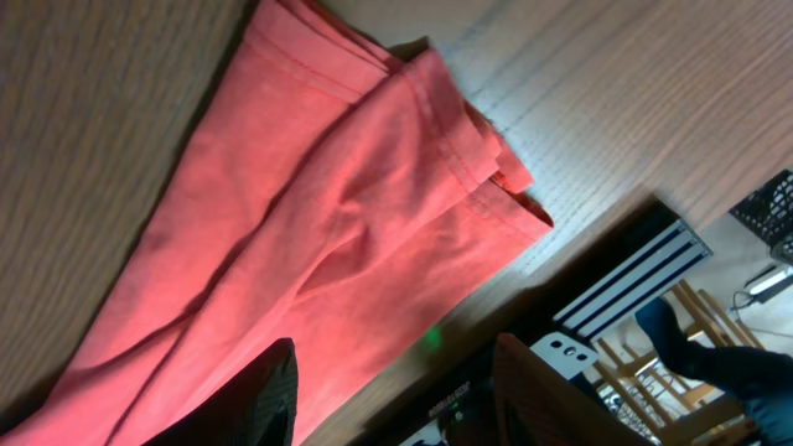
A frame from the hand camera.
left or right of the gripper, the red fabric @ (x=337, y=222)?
left
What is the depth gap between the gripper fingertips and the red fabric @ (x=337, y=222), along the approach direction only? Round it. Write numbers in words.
ten centimetres
